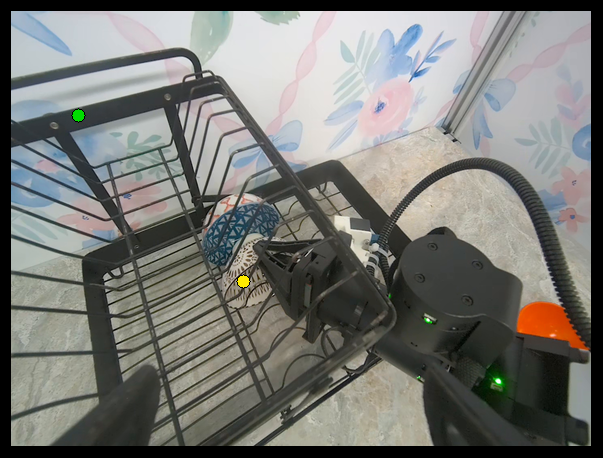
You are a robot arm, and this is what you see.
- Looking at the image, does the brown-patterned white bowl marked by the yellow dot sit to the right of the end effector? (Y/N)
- N
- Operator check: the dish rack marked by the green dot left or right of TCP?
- left
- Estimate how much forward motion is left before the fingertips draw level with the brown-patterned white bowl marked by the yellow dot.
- 22.4 cm
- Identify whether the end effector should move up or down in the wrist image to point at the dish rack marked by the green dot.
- up
